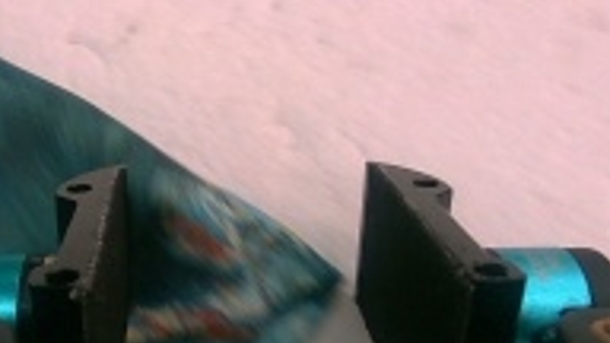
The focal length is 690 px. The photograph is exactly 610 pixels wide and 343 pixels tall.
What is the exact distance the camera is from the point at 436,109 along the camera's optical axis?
137 millimetres

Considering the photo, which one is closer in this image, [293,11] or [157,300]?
[157,300]

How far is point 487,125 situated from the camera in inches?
5.36

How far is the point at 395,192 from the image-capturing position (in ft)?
0.302

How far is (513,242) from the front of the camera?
123 millimetres

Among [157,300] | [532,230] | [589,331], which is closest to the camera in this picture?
[589,331]

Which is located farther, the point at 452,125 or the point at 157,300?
the point at 452,125

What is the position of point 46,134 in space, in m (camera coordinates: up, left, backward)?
(0.007, 0.047, -0.120)

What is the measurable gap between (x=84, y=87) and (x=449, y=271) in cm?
8.3

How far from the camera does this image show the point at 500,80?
0.142 m

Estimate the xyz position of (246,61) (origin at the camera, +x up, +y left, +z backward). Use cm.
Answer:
(2.2, 1.2, -14.0)

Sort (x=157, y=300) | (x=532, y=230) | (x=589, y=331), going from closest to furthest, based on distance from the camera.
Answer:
(x=589, y=331) < (x=157, y=300) < (x=532, y=230)

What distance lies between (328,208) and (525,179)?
0.035 metres

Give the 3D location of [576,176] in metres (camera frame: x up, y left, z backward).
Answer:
(-0.001, -0.046, -0.132)

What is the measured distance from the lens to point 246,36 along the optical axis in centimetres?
14.4

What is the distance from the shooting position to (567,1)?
0.154m

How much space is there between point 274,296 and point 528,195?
0.177 feet

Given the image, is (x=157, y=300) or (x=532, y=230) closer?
(x=157, y=300)

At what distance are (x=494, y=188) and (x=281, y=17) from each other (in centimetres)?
5.5

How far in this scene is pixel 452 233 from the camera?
3.26 inches

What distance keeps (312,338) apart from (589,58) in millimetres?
81

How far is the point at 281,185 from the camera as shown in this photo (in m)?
0.126
